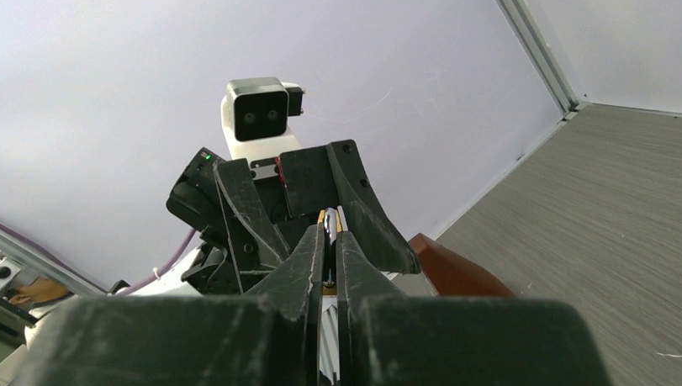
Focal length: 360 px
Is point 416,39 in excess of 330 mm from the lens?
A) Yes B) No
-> A
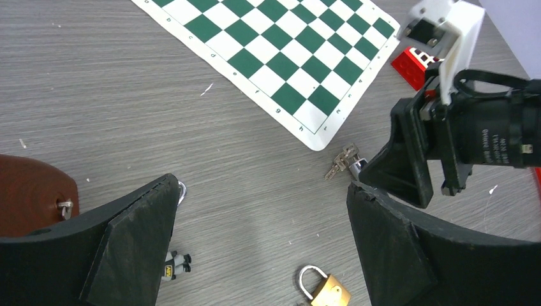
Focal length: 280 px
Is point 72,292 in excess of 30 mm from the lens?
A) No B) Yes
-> B
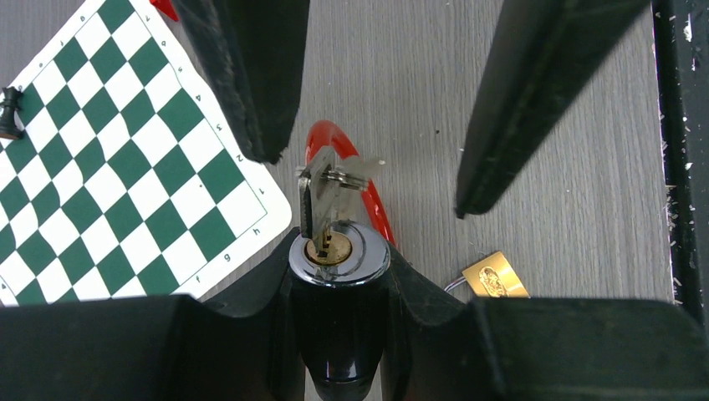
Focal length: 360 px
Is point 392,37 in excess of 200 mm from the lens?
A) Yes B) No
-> A
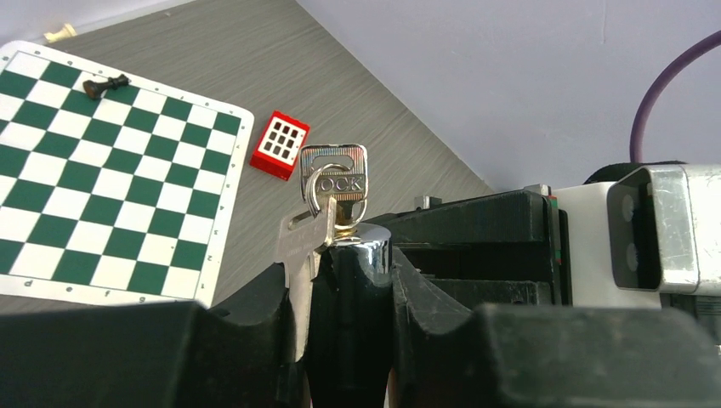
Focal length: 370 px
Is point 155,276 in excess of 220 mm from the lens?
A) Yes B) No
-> A
